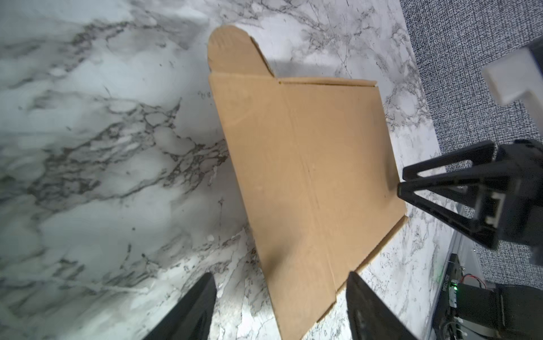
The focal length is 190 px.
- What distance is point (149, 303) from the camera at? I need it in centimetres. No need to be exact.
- roughly 11 centimeters
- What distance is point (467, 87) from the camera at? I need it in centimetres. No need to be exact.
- roughly 48 centimeters
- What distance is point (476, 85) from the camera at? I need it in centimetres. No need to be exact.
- roughly 47 centimeters
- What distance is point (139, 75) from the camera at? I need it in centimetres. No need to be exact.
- roughly 12 centimeters
